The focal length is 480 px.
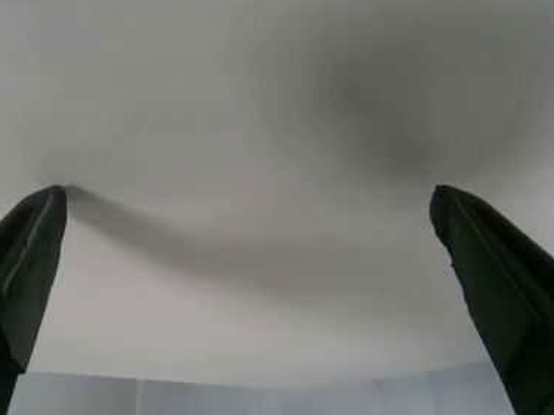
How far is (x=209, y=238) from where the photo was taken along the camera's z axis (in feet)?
0.615

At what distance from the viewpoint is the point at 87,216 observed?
0.531 ft

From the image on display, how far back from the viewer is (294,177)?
154 mm

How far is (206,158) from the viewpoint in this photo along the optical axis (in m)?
0.139

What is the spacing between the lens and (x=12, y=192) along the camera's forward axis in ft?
0.464

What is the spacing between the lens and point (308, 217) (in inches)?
7.06

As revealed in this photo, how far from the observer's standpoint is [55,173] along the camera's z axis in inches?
5.40

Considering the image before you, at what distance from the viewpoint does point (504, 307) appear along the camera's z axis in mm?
104
